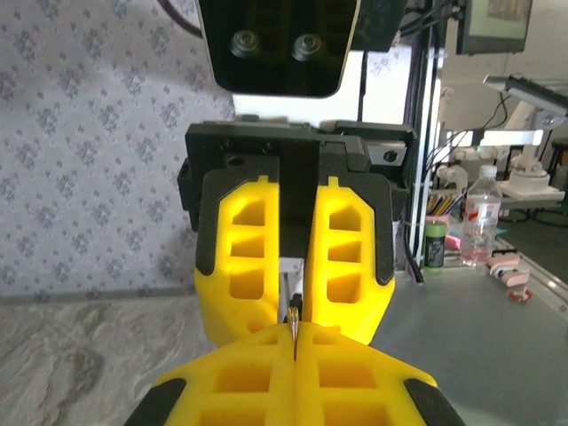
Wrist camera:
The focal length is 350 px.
| wrist cam up-down from the tool axis to the thin metal key | up 0.9 centimetres |
| lens-to-thin metal key distance | 8.6 centimetres |
